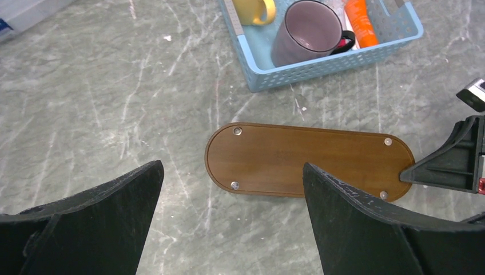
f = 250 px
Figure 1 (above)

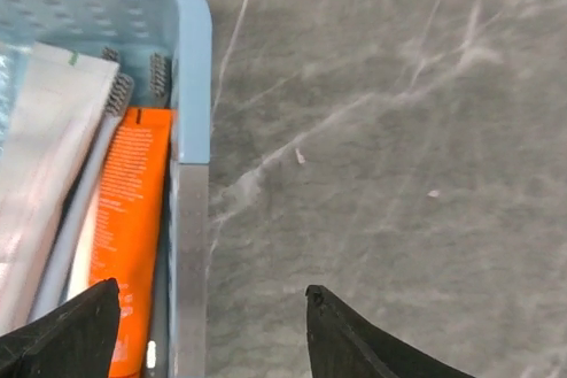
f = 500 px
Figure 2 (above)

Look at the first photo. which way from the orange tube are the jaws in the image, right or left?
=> Left
